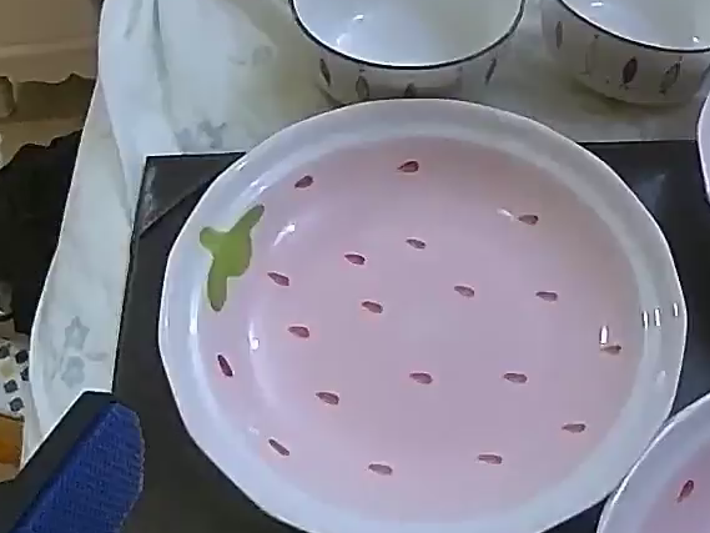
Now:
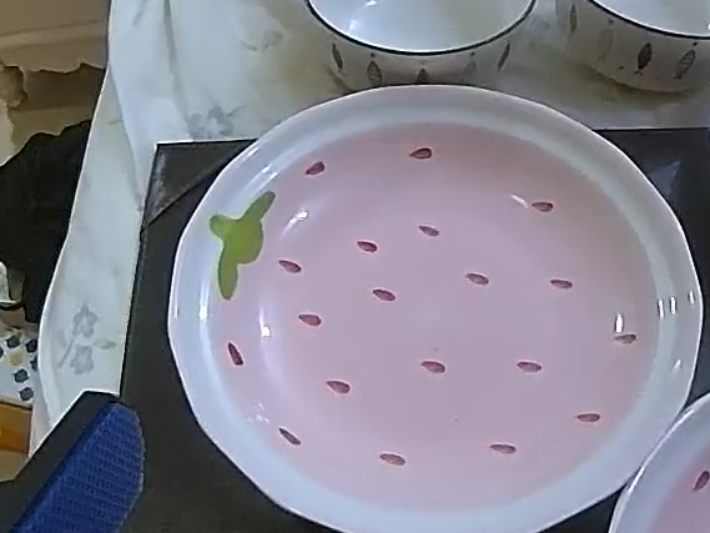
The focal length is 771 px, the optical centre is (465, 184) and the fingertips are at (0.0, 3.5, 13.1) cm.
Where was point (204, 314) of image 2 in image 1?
[194, 326]
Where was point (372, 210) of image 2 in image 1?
[361, 223]
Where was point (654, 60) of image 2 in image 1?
[639, 74]
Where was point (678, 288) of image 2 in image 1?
[662, 301]
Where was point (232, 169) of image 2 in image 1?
[222, 182]
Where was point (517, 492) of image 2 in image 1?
[505, 501]
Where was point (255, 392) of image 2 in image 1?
[245, 403]
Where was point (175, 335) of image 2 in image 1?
[165, 346]
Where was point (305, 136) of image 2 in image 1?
[293, 150]
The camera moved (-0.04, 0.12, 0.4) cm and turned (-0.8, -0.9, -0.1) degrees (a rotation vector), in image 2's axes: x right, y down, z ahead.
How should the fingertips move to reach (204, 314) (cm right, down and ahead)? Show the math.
In image 1: (194, 326)
Lens distortion: too large to triangulate
Depth ~ 26.4 cm
Right of the camera ~ -9.4 cm
Down from the camera ~ 4.7 cm
Offset = (right, down, depth) - fingertips = (-9.4, 4.7, 26.4) - (0.0, 3.5, 13.1) = (-9.4, 1.2, 13.3) cm
Would closing now pinch that exact spot? no
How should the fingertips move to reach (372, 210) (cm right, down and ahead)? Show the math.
In image 1: (361, 223)
Lens distortion: small
Corrected for the turn = (361, 223) rotated by (0.8, 0.9, 0.1) degrees = (373, 212)
Parallax in y = 212 - 210 = 2 px, too small to triangulate
Depth ~ 31.9 cm
Right of the camera = (x - centre x) * depth / focal length = (372 - 465) * 31.9 / 771 = -3.8 cm
Down from the camera = (y - centre y) * depth / focal length = (210 - 184) * 31.9 / 771 = 1.1 cm
Offset = (right, down, depth) - fingertips = (-3.8, 1.1, 31.9) - (0.0, 3.5, 13.1) = (-3.8, -2.4, 18.8) cm
Would closing now pinch that exact spot? no
